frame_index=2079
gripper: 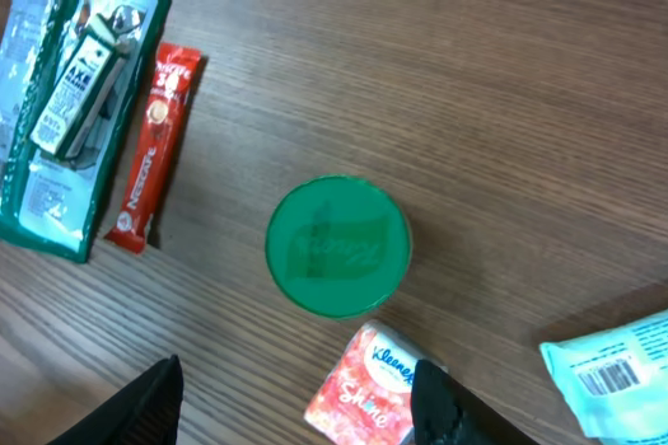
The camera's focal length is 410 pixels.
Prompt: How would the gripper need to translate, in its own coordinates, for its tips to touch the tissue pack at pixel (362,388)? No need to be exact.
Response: 38 millimeters right, 115 millimeters down and 110 millimeters forward

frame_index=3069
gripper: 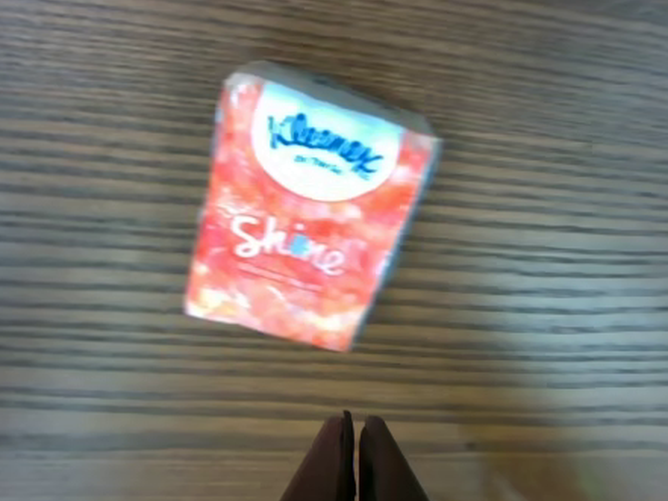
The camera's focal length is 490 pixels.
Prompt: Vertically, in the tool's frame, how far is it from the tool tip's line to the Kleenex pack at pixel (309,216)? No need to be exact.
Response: 27 millimeters up

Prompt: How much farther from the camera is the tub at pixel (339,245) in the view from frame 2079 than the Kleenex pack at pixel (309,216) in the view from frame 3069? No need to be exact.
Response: 54 millimeters

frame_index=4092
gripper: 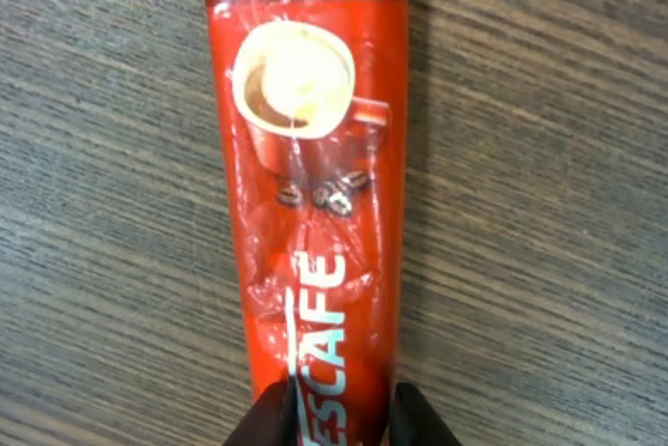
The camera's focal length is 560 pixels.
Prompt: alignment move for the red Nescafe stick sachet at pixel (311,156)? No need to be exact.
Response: 4 millimeters left and 46 millimeters up

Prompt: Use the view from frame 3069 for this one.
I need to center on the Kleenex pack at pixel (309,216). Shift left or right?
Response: Left

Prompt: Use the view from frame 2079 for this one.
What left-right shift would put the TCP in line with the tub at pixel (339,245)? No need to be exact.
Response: 19 millimeters right

